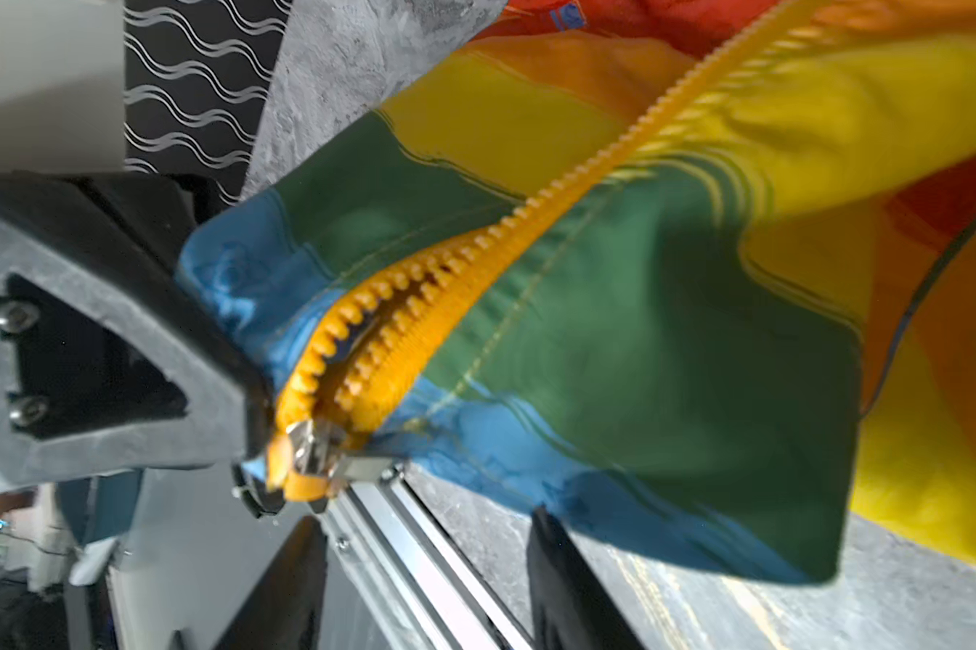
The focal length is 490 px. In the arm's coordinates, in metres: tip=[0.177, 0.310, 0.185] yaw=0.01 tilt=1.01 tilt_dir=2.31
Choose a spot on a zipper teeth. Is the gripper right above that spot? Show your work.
Zipper teeth: pixel (423, 278)
Spot straight below the gripper: (708, 451)
Error right in the image ≈ 0.011 m (measured in the arm's xy plane; from this camera angle, the point appears left of the landing spot)
Error up in the image ≈ 0.046 m
Image right, in the arm's axes = (cos(yaw), sin(yaw)) = (cos(0.01), sin(0.01)) = (1.000, 0.010)
Image up, in the arm's axes = (-sin(yaw), cos(yaw)) = (-0.010, 1.000)
Move = error right × image right + error up × image up = 0.011 × (1.000, 0.010) + 0.046 × (-0.010, 1.000) = (0.011, 0.046) m
Target = tip + move = (0.177, 0.310) + (0.011, 0.046) = (0.188, 0.356) m
Distance to move = √(0.011² + 0.046²) = 0.047 m
Lined up (within 0.02 m)? 0.047 ≥ 0.02, so no
